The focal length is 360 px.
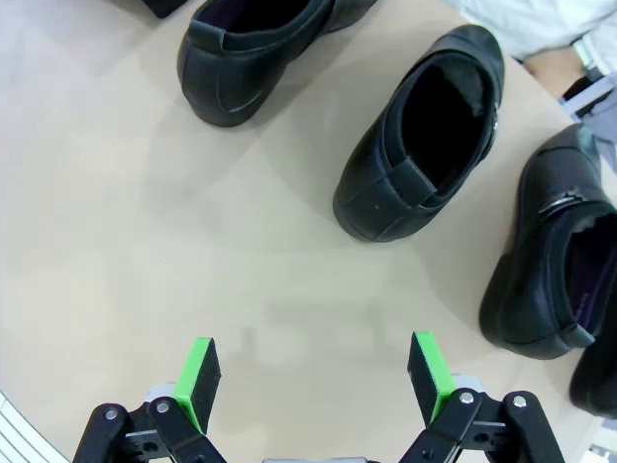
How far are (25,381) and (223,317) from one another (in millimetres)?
188

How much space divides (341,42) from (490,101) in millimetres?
159

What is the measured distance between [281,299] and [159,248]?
0.098m

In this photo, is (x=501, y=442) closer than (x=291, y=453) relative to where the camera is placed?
Yes

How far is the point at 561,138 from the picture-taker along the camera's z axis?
297mm

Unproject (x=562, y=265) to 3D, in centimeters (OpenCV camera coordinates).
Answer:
(17.7, 2.3, 20.8)

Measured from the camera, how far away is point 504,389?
273mm

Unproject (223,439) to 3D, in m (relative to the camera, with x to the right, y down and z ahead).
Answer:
(-0.064, 0.155, 0.234)

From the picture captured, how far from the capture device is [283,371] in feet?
0.821

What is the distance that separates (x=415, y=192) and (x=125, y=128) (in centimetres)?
23.0

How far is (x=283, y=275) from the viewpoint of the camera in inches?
10.33

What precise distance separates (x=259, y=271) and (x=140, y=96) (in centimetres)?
17.9

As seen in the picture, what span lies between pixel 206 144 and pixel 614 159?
1.064 meters

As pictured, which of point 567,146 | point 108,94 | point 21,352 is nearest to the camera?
point 21,352

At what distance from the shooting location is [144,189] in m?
0.257

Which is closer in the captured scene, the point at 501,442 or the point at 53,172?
the point at 501,442

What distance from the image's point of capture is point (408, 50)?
1.039ft

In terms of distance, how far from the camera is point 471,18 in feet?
1.163

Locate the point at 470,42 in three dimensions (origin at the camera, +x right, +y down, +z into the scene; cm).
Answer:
(14.9, -17.5, 27.7)

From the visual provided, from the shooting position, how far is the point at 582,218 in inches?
8.52

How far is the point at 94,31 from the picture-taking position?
273 mm

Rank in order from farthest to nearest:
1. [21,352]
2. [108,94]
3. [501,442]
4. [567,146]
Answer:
1. [567,146]
2. [108,94]
3. [21,352]
4. [501,442]
